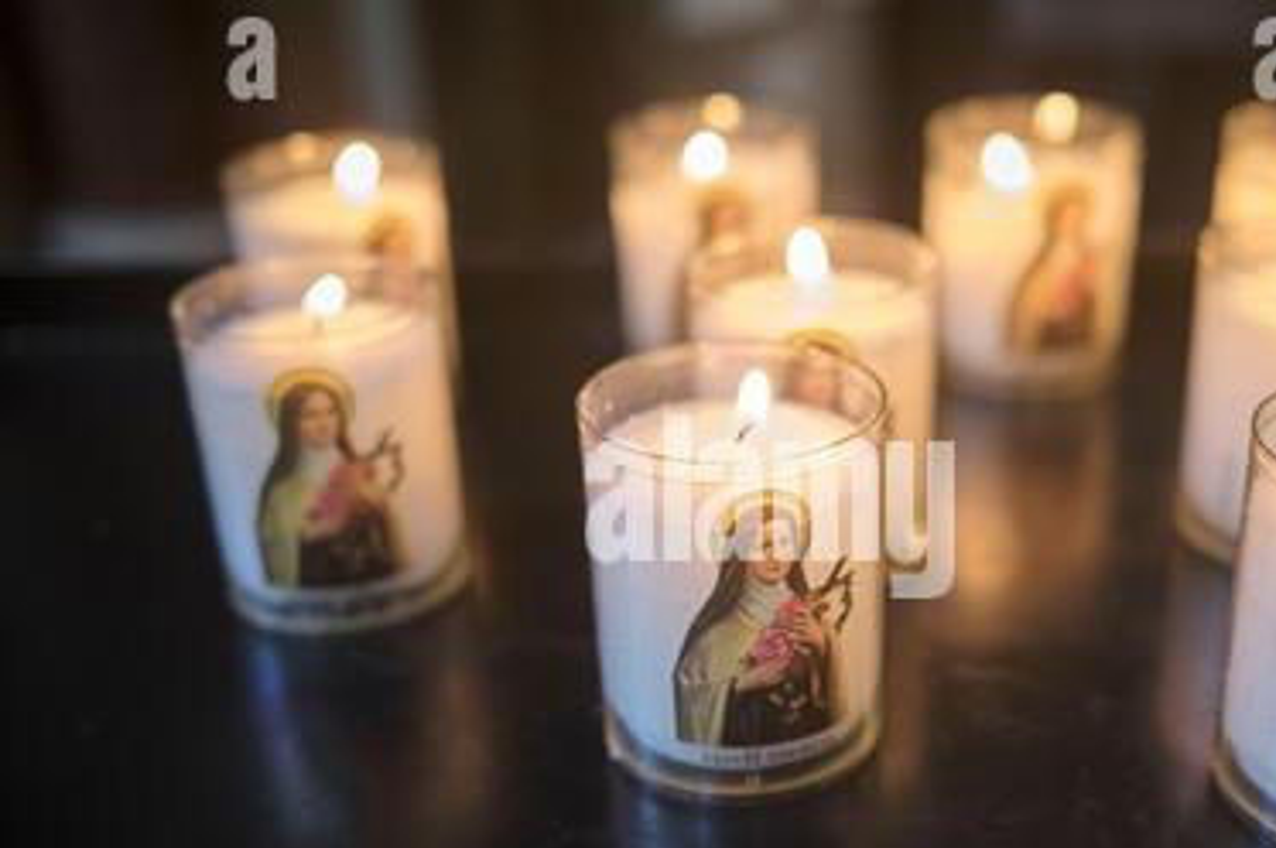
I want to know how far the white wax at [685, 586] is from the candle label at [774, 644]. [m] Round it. About 0.02 m, straight-line.
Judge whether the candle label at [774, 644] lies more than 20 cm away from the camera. yes
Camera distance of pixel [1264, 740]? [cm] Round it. Its depth is about 47 cm.
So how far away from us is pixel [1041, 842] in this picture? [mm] It's about 478 mm away.
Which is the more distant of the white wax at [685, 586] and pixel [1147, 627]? It would be pixel [1147, 627].
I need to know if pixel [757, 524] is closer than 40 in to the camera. yes
